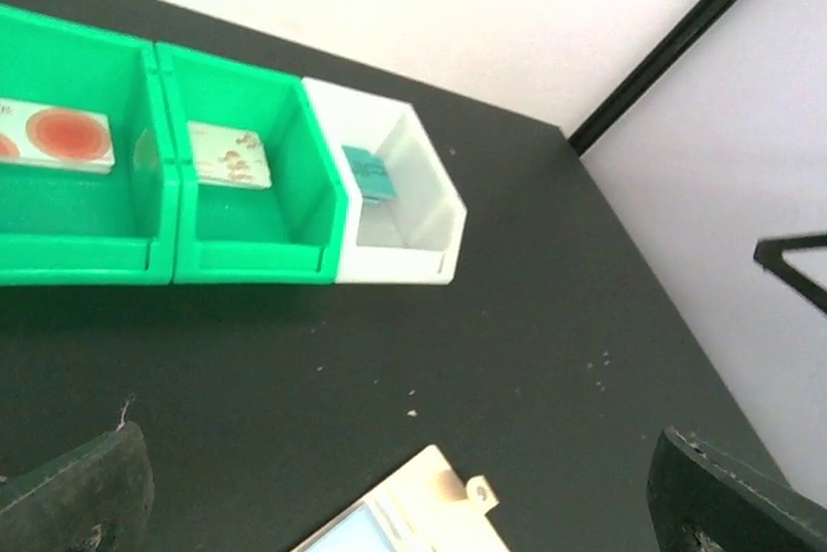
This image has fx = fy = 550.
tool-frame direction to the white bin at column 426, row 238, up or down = down
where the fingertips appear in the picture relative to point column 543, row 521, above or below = above
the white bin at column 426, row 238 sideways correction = right 0.8 in
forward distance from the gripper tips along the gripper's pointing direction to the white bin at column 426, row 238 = 15.6 in
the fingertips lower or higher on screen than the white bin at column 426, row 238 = lower
